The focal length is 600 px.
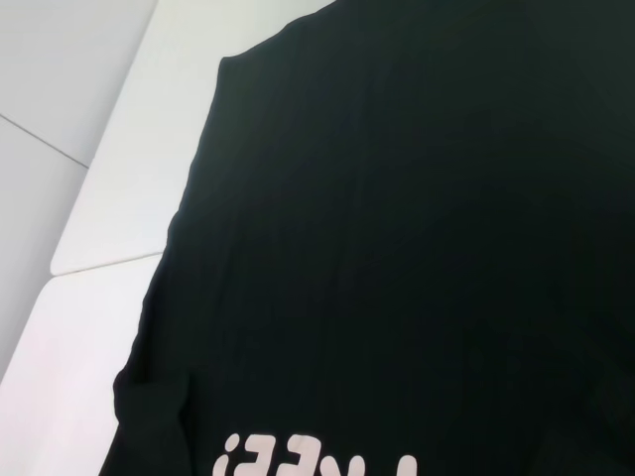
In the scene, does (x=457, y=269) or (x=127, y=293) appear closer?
(x=457, y=269)

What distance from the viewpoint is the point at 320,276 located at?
1.539 ft

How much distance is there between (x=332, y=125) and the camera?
54.9 centimetres

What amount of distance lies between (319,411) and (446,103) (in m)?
0.249

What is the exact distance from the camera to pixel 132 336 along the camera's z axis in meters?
0.609

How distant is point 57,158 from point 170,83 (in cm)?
21.5

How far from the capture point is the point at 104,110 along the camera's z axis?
94.5 centimetres

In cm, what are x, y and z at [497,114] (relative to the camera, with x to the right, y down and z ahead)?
(12.3, -8.9, 42.9)

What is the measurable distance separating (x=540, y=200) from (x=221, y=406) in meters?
0.283

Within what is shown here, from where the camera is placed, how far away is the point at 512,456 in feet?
1.033

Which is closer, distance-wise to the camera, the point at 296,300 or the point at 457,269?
the point at 457,269

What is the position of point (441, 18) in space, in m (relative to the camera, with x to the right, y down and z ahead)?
(0.101, -0.190, 0.520)

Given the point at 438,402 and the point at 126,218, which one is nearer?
the point at 438,402

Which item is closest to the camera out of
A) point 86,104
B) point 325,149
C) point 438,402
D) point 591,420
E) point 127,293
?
point 591,420

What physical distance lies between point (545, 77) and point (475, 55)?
0.072 metres

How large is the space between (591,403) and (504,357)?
5.3cm

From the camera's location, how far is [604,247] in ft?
1.099

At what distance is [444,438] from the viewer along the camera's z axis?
13.52 inches

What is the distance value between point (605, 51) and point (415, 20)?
0.194 meters

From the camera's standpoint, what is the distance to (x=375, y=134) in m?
0.505

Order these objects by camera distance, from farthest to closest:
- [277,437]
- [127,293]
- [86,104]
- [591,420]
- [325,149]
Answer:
[86,104] → [127,293] → [325,149] → [277,437] → [591,420]

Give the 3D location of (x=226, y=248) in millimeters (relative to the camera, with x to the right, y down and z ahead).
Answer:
(-92, 9, 569)

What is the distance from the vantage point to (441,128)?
458 mm
